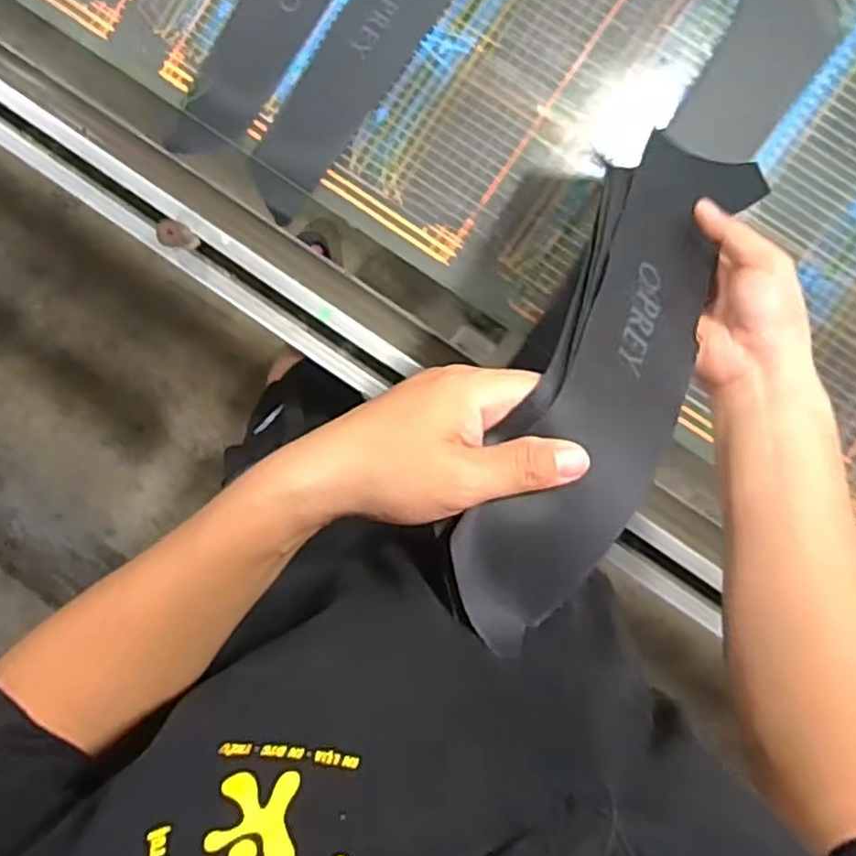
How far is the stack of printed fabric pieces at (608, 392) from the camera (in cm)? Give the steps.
Endpoints: (694, 153), (488, 649)
True size ≈ 32.0 cm
Size in pixels = √((694 - 488)² + (649 - 153)²) = 537 px
Focal length ≈ 700 px
Depth = focal length × true size / size in pixels = 700 × 32.0 / 537 = 41.7 cm
